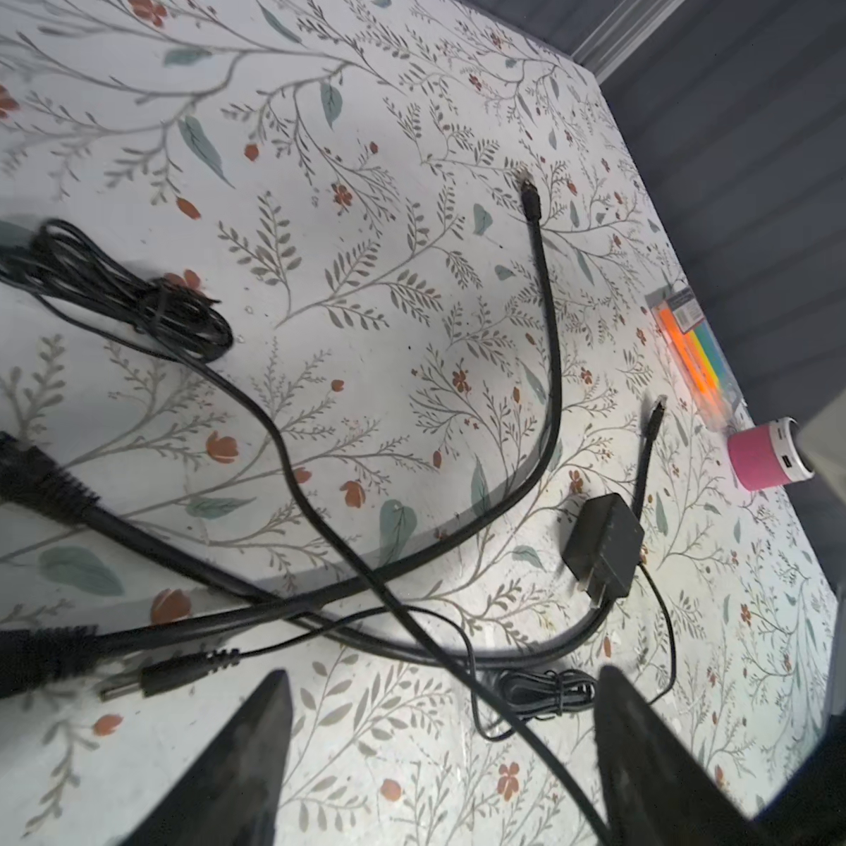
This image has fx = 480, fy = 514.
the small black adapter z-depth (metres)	0.266
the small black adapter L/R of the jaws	right
